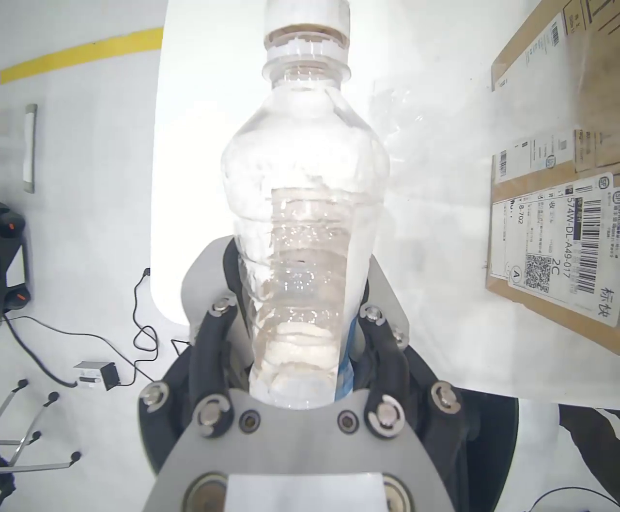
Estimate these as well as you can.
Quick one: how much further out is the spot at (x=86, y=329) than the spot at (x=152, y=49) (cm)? 27.7
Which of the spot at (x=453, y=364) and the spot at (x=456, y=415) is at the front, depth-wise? spot at (x=456, y=415)
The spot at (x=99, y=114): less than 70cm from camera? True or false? false
